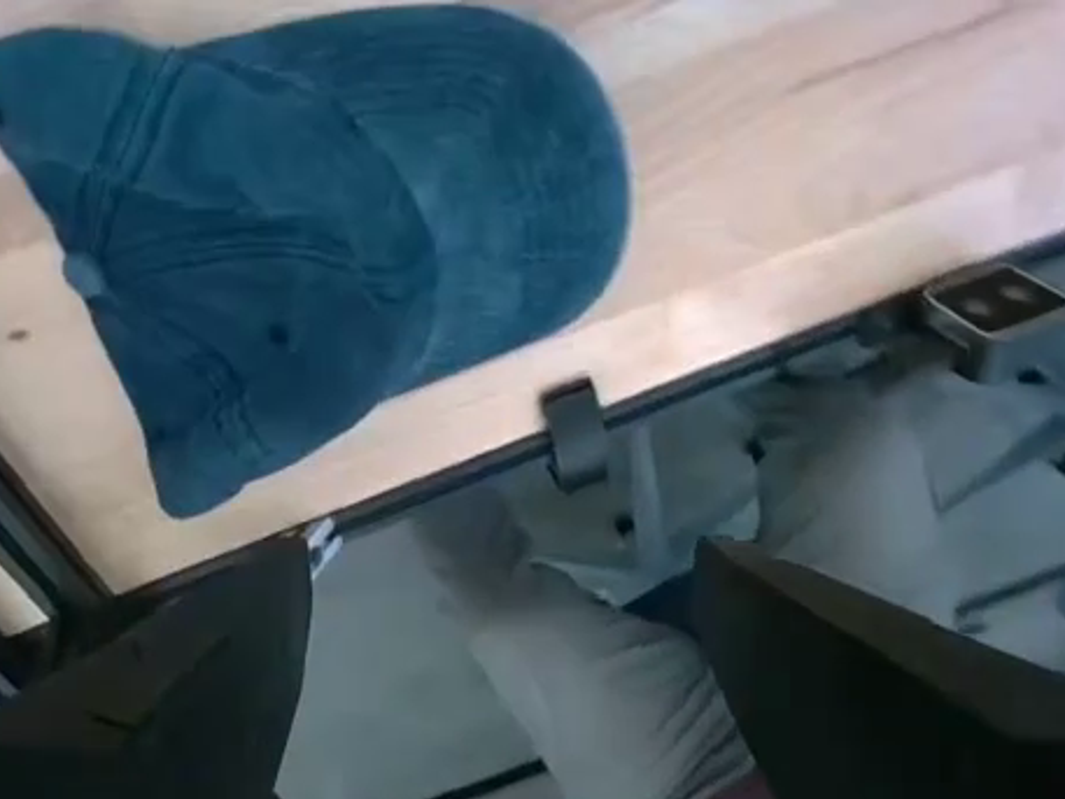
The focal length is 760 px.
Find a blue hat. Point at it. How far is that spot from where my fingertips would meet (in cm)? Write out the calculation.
Where the fingertips would meet: at (493, 558), depth ≈ 11.0 cm
Blue hat: at (332, 185), depth ≈ 22.9 cm
Ahead = object depth − fingertip depth = 22.9 − 11.0 = 11.9 cm
Right of the fingertips ≈ -3.8 cm
Down from the fingertips ≈ -9.2 cm
Distance = √(ahead² + right² + down²) = √(11.9² + (-3.8)² + (-9.2)²) = 15.5 cm
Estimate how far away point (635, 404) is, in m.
0.364
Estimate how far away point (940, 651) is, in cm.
6.8
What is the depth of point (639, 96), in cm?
28.4
